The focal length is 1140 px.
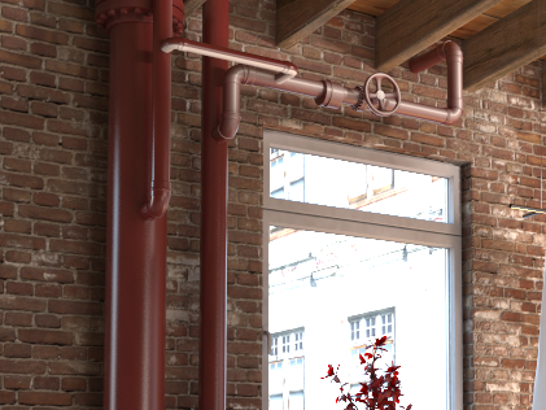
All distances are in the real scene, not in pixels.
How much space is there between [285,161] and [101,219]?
3.52 ft

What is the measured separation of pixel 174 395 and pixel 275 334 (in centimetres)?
66

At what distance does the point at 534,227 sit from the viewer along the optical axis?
6.52 m

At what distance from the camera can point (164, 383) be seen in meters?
4.98

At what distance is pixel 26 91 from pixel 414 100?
81.7 inches

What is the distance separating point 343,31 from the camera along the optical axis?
6128 millimetres

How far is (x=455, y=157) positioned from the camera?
20.8 feet

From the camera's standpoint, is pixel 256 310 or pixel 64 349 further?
pixel 256 310

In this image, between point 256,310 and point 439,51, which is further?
point 439,51

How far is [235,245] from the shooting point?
5584 millimetres

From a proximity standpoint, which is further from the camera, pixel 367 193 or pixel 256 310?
pixel 367 193

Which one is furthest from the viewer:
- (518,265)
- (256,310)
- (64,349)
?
(518,265)

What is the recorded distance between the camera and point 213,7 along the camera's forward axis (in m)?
5.51

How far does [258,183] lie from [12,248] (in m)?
1.24

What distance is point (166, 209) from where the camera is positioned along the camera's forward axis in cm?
516

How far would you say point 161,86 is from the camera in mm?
5034

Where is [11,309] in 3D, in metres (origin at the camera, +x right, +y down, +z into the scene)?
(-1.10, 0.45, 5.02)

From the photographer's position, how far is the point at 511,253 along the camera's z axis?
640cm

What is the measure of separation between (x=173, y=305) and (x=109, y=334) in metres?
0.47

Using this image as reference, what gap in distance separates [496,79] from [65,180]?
243 cm

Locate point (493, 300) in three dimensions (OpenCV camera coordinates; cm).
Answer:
(122, 52, 627)

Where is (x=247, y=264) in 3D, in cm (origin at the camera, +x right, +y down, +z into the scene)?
(-12, 29, 559)

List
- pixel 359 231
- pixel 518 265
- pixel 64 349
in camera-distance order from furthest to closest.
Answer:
pixel 518 265 → pixel 359 231 → pixel 64 349
